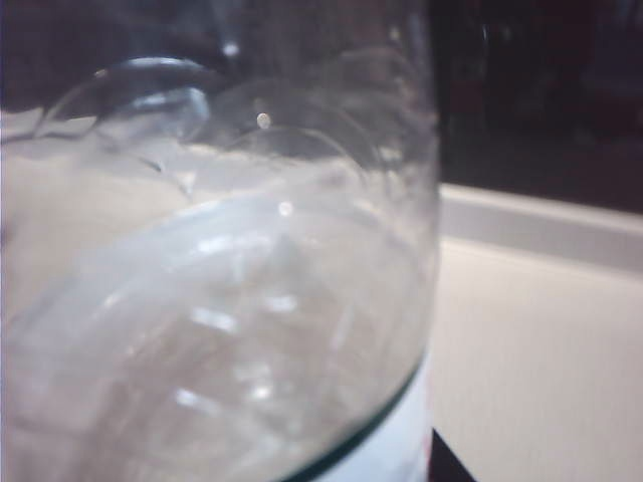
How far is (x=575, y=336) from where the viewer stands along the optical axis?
36.4cm

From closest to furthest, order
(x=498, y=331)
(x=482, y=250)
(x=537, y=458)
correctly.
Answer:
(x=537, y=458) < (x=498, y=331) < (x=482, y=250)

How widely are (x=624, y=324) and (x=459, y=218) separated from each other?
0.552 ft

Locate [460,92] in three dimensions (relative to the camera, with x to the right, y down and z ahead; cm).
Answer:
(12.6, -13.9, 43.3)

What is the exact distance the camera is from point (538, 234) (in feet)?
1.466

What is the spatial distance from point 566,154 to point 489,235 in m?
0.101

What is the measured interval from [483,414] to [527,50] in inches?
12.24

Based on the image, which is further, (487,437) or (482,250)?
(482,250)

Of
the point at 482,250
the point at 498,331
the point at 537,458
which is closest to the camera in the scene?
the point at 537,458

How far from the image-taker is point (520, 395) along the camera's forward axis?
11.56 inches

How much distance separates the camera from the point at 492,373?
12.24 inches

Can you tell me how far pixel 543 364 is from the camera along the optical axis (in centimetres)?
32.7

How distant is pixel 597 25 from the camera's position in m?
0.381

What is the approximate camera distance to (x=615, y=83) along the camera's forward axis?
15.45 inches

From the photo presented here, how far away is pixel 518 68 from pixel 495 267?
0.189 meters

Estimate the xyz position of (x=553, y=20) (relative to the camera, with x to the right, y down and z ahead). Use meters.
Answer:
(0.192, -0.186, 0.389)

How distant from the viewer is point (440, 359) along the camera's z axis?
31.7cm

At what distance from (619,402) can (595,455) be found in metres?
0.062

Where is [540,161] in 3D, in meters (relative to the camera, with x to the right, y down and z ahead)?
(0.201, -0.074, 0.434)

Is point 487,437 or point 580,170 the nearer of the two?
point 487,437

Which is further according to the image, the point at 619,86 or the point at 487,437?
the point at 619,86

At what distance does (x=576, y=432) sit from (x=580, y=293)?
0.656 feet

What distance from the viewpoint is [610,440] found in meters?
0.267
